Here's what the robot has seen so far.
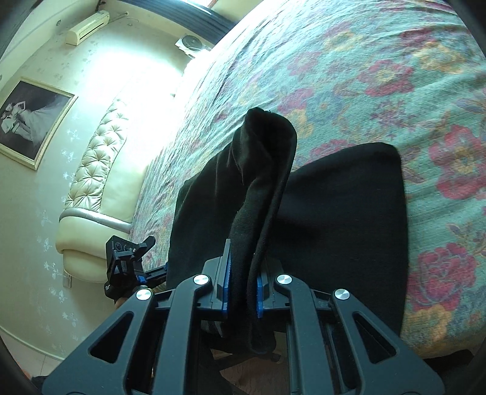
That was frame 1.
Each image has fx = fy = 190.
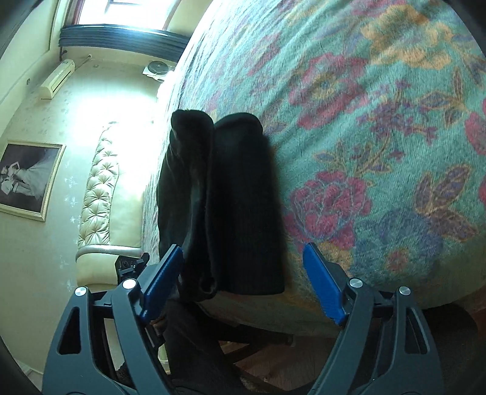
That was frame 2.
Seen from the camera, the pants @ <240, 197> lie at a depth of 15.9 cm.
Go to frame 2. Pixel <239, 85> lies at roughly 26.9 cm from the camera.
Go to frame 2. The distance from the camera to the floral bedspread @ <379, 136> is 9.3 cm.
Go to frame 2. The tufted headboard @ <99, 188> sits 126.9 cm from the camera.
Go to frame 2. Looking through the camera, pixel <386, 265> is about 8.1 cm away.
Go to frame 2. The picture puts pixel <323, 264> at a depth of 8.9 cm.
